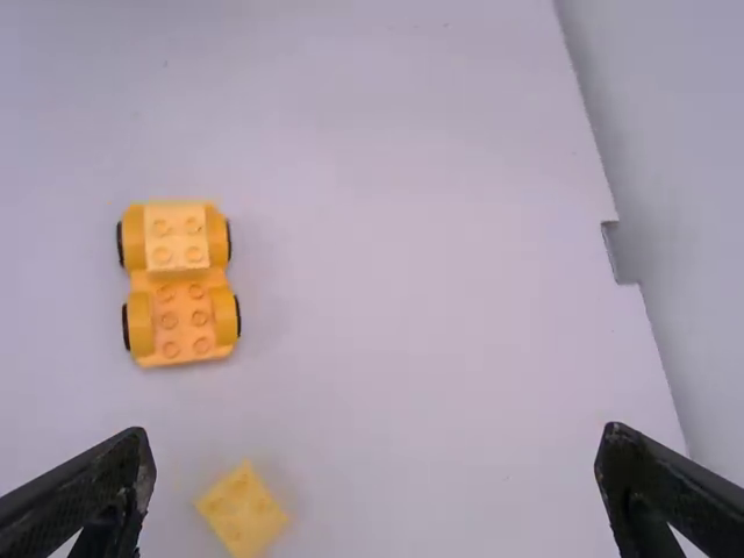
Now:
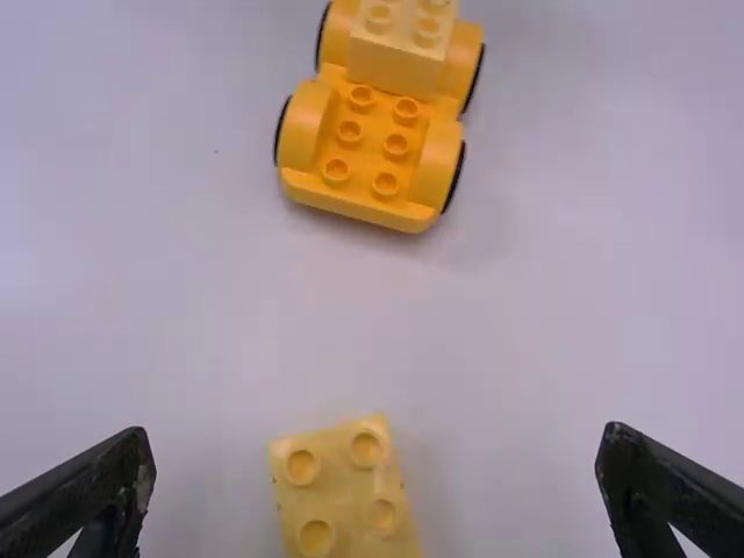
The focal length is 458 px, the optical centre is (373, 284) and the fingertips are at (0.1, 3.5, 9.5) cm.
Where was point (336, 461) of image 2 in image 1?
[230, 497]
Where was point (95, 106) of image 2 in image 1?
out of view
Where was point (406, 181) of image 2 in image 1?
[212, 335]
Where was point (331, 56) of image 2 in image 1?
[134, 264]
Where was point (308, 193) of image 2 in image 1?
[157, 365]
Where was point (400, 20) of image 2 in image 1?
[175, 252]
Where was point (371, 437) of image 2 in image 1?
[243, 481]
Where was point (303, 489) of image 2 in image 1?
[220, 517]
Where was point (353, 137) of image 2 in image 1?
[171, 322]
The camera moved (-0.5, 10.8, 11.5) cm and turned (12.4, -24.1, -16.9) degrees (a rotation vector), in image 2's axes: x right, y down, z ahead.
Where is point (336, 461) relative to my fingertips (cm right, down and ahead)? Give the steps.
Match in image 1: (230, 497)
Lens distortion: small
Corrected for the turn = (230, 497) rotated by (-12.4, 24.1, 16.9) degrees = (347, 584)
Shift in y = 584 - 461 = 123 px
Pixels from centre = 584 - 284 = 300 px
Depth = (focal length * move down - pixels from centre * move ahead) / shift = (458 * 10.8 - 300 * 11.5) / 123 = (4946.4 - 3450) / 123 = 1496.4 / 123 = 12.2 cm
Right of the camera = (x - centre x) * depth / focal length = (336 - 373) * 12.2 / 458 = -1.0 cm
Down from the camera = (y - centre y) * depth / focal length = (461 - 284) * 12.2 / 458 = 4.7 cm
Offset = (right, down, depth) - fingertips = (-1.0, 4.7, 12.2) - (0.1, 3.5, 9.5) = (-1.1, 1.2, 2.7) cm
Between the fingers? no
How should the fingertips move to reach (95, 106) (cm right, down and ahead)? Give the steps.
Match in image 1: out of view, so can't triangulate
Depth by eye: about 16.9 cm
Right of the camera: about -10.4 cm
Down from the camera: about -6.7 cm
Offset = (right, down, depth) - fingertips = (-10.4, -6.7, 16.9) - (0.1, 3.5, 9.5) = (-10.5, -10.2, 7.4) cm
Between the fingers? no
